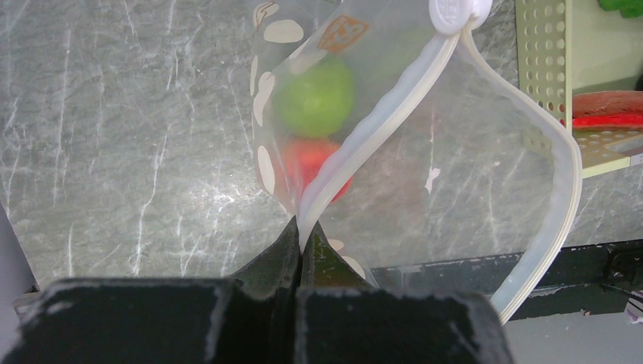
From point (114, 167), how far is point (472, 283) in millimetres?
486

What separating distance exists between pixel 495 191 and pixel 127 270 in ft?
1.579

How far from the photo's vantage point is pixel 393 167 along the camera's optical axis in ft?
1.296

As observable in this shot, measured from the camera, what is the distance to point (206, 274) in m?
0.426

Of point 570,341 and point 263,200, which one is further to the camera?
point 570,341

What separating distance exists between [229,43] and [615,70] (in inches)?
17.14

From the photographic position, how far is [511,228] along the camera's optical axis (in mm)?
439

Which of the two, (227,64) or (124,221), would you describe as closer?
(227,64)

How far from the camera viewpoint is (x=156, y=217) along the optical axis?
39.3cm

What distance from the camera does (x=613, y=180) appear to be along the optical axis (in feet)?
1.398

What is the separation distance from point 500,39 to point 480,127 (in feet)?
0.317

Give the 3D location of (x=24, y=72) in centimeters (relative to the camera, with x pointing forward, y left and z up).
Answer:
(32.8, 30.0, 11.3)

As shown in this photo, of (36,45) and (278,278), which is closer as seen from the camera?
(278,278)

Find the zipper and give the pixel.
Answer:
[380,129]

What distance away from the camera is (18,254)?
1.305 feet

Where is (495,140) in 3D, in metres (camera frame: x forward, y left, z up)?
(0.394, -0.212, 0.053)

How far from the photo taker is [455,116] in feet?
1.246

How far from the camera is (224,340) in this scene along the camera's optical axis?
3.4 centimetres
